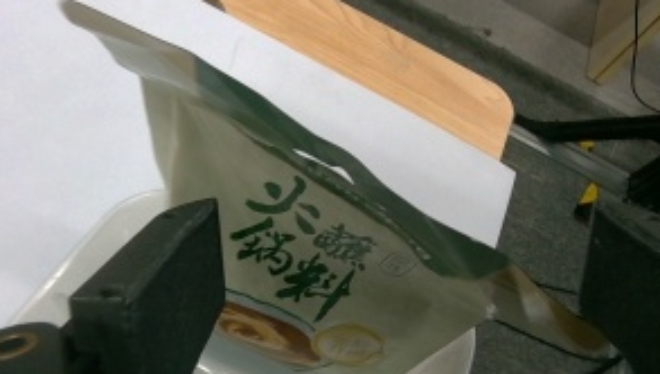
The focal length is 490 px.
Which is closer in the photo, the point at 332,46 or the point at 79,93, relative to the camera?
the point at 79,93

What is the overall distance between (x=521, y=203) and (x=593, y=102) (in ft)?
1.506

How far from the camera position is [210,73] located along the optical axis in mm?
99

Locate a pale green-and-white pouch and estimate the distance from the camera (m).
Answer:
[334,253], 0.162 m

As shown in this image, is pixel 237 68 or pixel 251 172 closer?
pixel 251 172

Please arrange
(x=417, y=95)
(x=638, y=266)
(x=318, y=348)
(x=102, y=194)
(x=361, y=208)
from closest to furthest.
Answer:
(x=638, y=266) < (x=361, y=208) < (x=318, y=348) < (x=102, y=194) < (x=417, y=95)

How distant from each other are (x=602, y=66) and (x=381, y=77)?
1223 millimetres

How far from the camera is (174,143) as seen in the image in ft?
0.501

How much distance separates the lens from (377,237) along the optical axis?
5.70 inches

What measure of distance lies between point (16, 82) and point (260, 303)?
0.655ft

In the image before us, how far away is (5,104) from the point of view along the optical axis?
26.8cm

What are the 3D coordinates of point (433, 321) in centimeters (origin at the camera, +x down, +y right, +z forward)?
(4.6, 3.6, 16.5)

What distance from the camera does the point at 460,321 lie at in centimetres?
16.0

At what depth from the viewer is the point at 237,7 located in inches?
14.45

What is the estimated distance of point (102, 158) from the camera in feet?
0.871

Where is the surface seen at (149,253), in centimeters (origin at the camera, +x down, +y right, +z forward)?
(1.0, -2.8, 7.7)

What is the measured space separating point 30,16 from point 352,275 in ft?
0.860

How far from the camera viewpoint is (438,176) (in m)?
0.309
